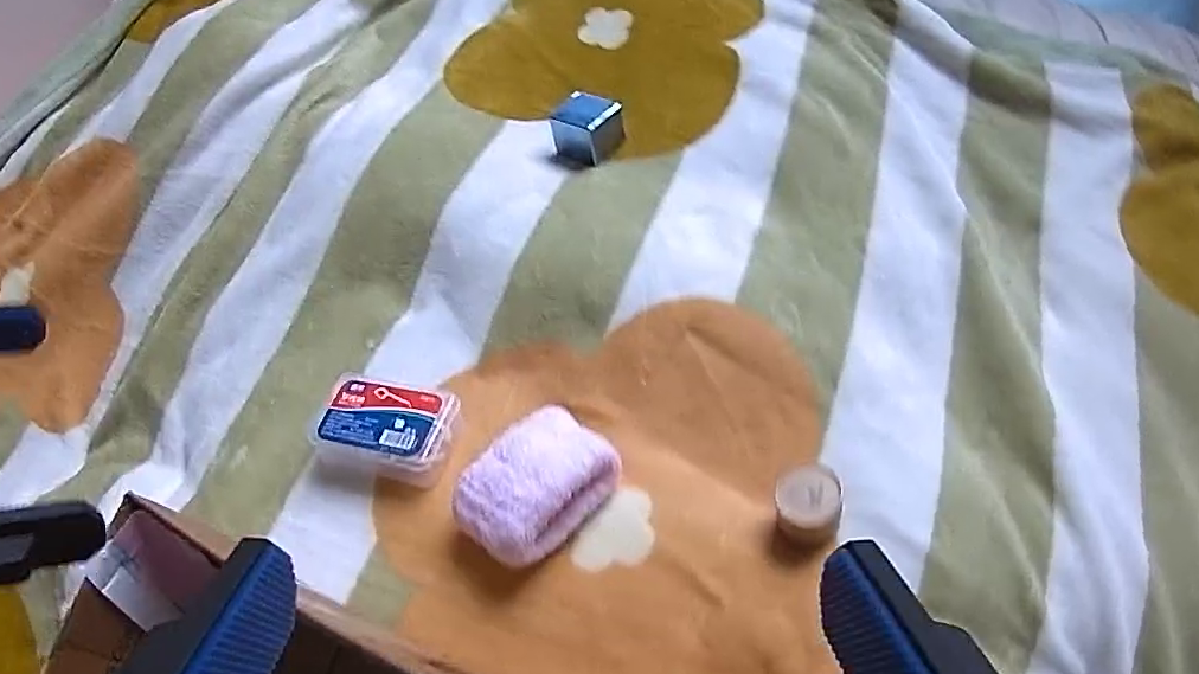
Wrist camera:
> Estimate depth: the red-and-blue plastic case. Use a full sentence. (Use 'absent' if it's out of view.)
The estimated depth of the red-and-blue plastic case from the camera is 15.2 inches.
> At which pixel can you see the pink towel roll, and how far away, in inches? (Use 'absent' if it's out of view.)
(537, 486), 13.1 inches
> Where in the image do you see the small wooden cylinder, and how far from the camera (in inches)? (Use 'absent' if it's out of view.)
(809, 504), 12.7 inches
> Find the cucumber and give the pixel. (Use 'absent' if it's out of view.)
absent
